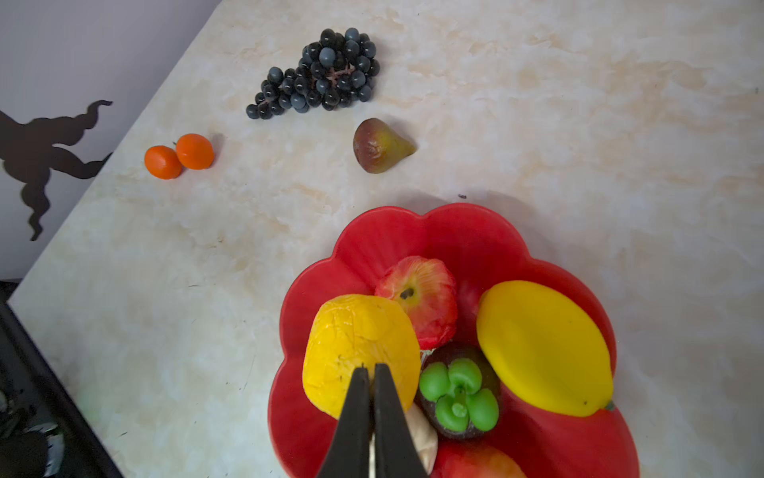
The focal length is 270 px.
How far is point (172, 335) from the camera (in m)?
0.316
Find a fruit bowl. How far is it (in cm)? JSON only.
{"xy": [555, 445], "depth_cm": 19.0}
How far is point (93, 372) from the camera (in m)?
0.329
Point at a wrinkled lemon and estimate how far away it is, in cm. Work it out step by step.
Position in the image: (362, 331)
Edges: (304, 358), (419, 351)
Span in pixels = √((419 − 304)² + (358 − 351)²) = 115 px
True span ≈ 5.0 cm
Depth = focal length × true span ÷ span in pixels = 270 × 5.0 ÷ 115 = 11.7 cm
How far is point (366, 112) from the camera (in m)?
0.336
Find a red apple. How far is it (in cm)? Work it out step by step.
Position in the image: (418, 283)
Edges: (396, 264), (455, 332)
Span in pixels = √((455 − 396)² + (332 − 264)²) = 90 px
True span ≈ 6.5 cm
Depth = focal length × true span ÷ span in pixels = 270 × 6.5 ÷ 90 = 19.5 cm
